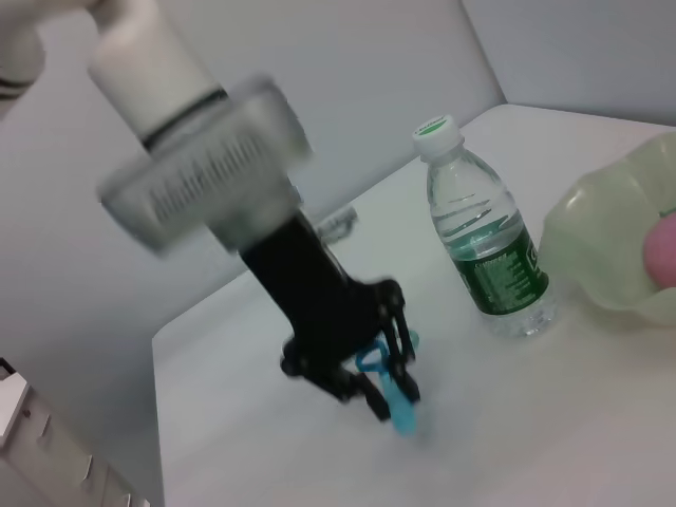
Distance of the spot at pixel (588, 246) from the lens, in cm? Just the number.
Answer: 49.7
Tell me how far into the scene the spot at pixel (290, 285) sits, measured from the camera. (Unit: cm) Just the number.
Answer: 39.4
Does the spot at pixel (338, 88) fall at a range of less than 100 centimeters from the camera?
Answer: yes
